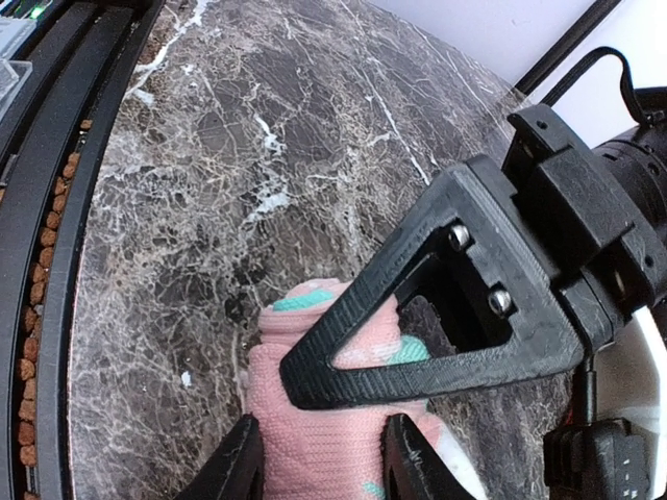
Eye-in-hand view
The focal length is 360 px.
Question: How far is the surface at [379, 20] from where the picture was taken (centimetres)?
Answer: 42.0 centimetres

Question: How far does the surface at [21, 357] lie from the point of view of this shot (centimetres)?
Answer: 8.8 centimetres

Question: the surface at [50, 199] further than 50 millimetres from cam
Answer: yep

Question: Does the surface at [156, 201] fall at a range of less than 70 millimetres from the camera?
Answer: nope

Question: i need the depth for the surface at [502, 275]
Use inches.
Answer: 3.2 inches

